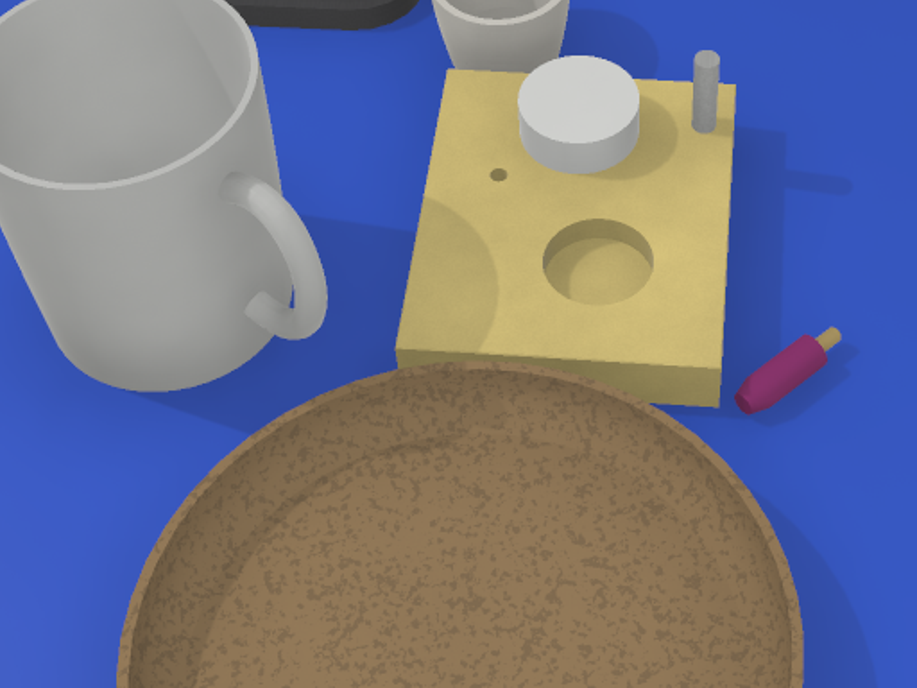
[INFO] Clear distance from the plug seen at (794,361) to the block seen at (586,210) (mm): 5 mm
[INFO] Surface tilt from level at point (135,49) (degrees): 89°
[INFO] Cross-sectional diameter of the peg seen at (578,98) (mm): 43 mm
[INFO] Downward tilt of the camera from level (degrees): 53°
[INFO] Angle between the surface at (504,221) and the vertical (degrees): 90°
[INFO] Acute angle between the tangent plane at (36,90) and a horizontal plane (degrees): 88°
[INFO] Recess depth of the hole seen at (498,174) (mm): 5 mm
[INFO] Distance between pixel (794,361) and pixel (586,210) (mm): 89 mm
